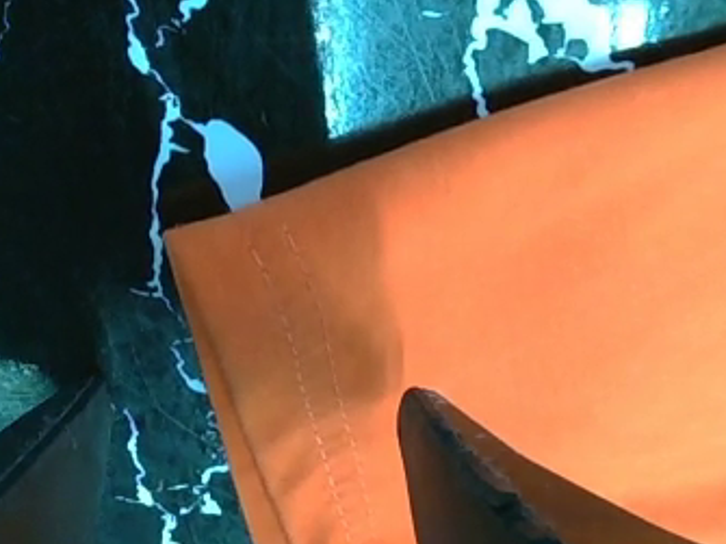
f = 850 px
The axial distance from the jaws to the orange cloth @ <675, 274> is 2 cm.
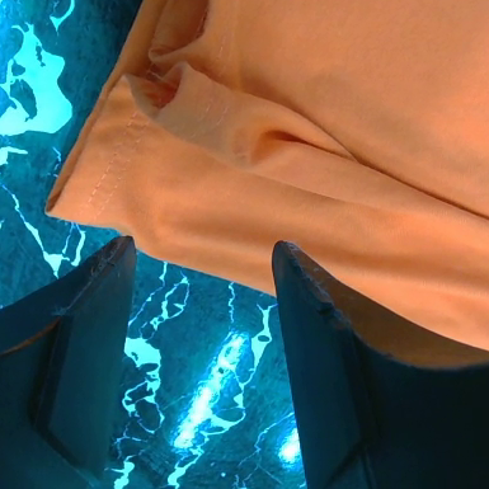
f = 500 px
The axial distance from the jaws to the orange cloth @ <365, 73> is 8 cm.
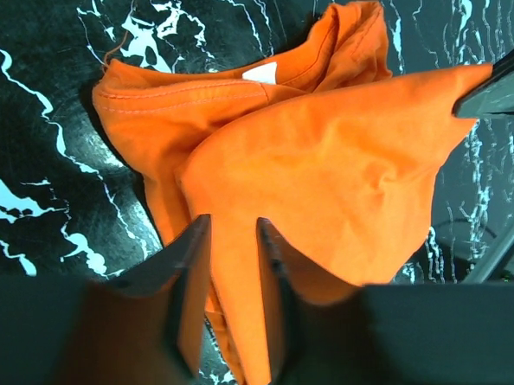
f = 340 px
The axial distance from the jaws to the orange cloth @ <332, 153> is 7 cm.
